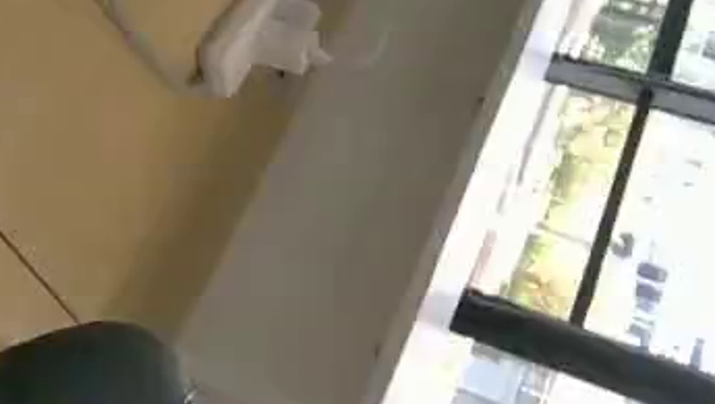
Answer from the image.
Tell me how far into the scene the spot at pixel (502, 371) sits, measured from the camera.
214.0cm.
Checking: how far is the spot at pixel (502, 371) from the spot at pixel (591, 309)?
24.1cm.
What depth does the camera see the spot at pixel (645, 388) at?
202.8cm.
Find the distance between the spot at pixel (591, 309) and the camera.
211.5cm.
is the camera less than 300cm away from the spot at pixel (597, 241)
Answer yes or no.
Yes.
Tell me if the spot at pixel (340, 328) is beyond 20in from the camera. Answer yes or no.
Yes.
